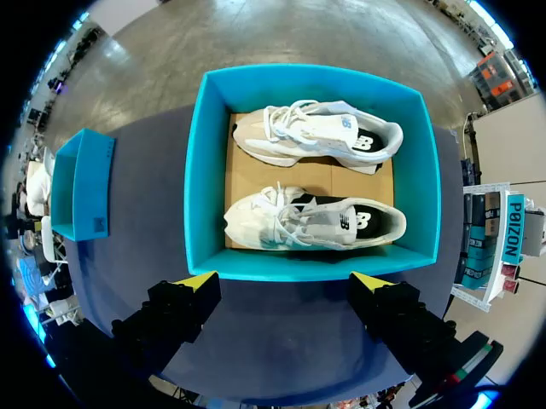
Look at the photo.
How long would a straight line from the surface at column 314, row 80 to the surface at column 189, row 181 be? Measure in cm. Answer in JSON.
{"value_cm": 23.9}
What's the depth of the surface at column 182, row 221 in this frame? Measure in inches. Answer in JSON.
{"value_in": 13.5}
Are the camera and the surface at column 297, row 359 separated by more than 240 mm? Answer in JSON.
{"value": true}
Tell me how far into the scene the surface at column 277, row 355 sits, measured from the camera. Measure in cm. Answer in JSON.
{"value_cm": 34.5}
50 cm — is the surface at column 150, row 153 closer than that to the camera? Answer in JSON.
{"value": true}
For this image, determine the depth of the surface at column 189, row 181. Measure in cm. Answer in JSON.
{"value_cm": 20.1}
